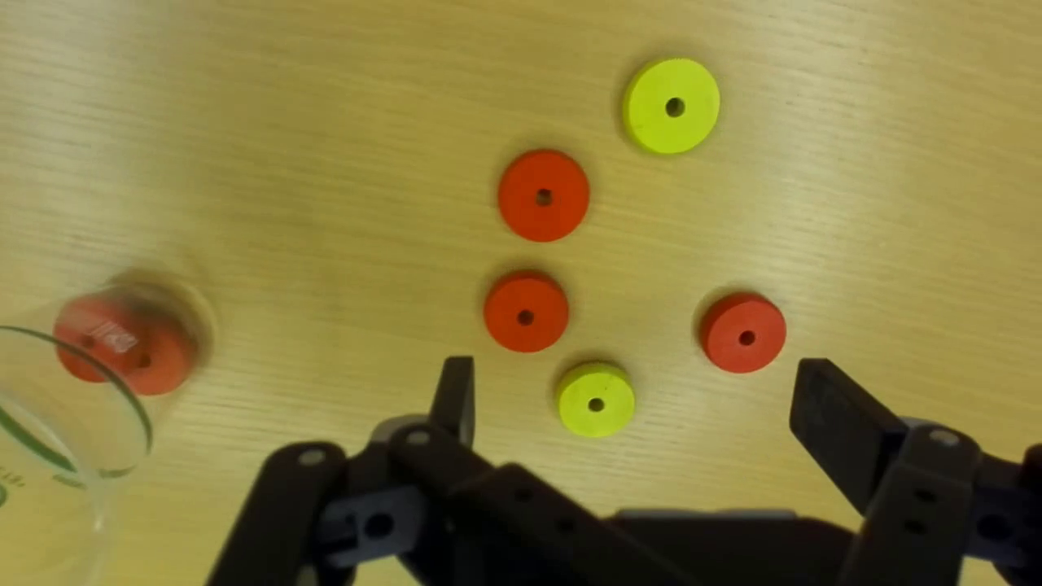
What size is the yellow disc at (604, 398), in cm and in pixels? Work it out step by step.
Real size ~ 3.6 cm
Opposite edges: (556, 402), (634, 396)
Apparent size = sqrt((634 - 556)**2 + (402 - 396)**2) = 78 px
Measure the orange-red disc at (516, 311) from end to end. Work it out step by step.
Real size ~ 3.7 cm
Opposite edges: (483, 311), (568, 311)
Apparent size = 568 - 483 = 85 px
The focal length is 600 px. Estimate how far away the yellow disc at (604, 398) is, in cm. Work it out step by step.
Depth = focal length * real size / apparent size = 600 * 3.6 / 78 = 27.7 cm
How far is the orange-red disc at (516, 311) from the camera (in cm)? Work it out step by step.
Depth = focal length * real size / apparent size = 600 * 3.7 / 85 = 26.1 cm
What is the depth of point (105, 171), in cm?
23.9
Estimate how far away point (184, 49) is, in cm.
22.3
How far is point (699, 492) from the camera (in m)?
0.31
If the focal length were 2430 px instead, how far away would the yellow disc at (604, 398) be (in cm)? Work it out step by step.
Depth = focal length * real size / apparent size = 2430 * 3.6 / 78 = 112.2 cm
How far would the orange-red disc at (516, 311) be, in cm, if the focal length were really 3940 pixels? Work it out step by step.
Depth = focal length * real size / apparent size = 3940 * 3.7 / 85 = 171.5 cm
